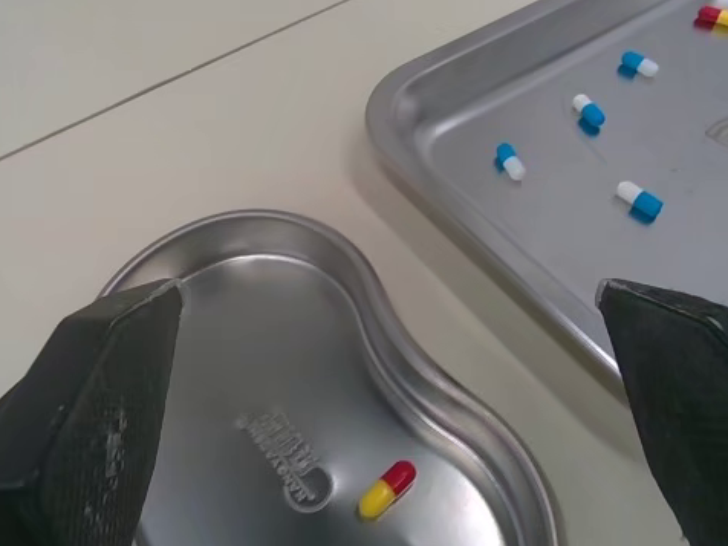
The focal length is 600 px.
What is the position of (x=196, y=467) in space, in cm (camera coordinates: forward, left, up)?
(19.5, 5.4, -6.3)

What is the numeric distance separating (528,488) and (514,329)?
0.216ft

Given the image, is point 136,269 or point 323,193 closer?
point 136,269

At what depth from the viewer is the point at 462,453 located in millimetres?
195

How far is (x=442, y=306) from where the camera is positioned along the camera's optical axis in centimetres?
23.0

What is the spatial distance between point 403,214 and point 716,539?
192 mm

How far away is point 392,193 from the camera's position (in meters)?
0.265

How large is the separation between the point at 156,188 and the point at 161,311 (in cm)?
19.3

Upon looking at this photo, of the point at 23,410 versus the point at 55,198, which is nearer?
the point at 23,410

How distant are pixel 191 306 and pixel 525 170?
155 millimetres

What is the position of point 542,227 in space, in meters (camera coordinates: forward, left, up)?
(0.251, -0.073, 0.019)

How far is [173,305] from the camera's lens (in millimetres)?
98

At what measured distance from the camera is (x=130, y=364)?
0.255 feet

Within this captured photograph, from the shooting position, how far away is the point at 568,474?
193mm

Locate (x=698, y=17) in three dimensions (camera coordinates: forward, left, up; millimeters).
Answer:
(336, -187, 143)

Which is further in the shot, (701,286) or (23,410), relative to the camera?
(701,286)

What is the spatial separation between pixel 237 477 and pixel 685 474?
0.474 feet

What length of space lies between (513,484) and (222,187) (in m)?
0.171

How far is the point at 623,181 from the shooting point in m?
0.266

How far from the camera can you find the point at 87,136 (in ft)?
0.958

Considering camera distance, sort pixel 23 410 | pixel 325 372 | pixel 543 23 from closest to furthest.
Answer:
pixel 23 410, pixel 325 372, pixel 543 23

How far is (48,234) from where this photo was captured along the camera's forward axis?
0.256 m

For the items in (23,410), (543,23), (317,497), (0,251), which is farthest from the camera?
(543,23)
